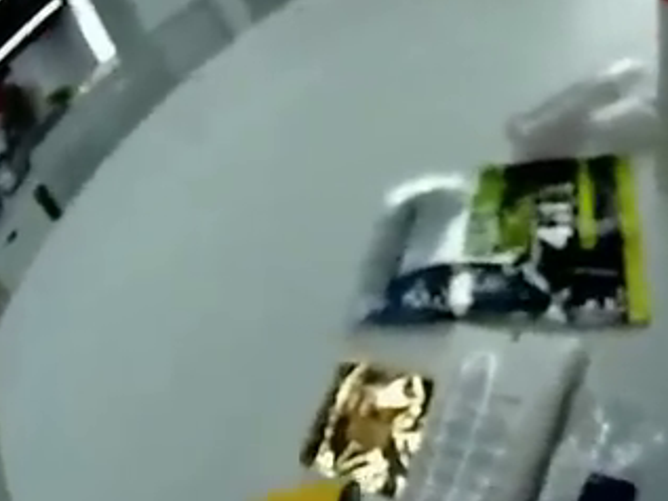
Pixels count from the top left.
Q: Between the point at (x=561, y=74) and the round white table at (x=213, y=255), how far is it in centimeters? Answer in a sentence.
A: The Euclidean distance from the round white table at (x=213, y=255) to the point at (x=561, y=74) measures 32.5 cm.
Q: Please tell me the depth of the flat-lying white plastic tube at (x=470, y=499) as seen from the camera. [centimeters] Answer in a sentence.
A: The camera sees the flat-lying white plastic tube at (x=470, y=499) at a depth of 13.7 cm.
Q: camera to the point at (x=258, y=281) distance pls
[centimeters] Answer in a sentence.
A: The point at (x=258, y=281) appears at a camera distance of 31.8 cm.
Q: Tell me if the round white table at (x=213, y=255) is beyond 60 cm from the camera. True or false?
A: False.
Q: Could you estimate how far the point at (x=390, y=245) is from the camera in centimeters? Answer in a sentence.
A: The point at (x=390, y=245) is at a depth of 27.0 cm.
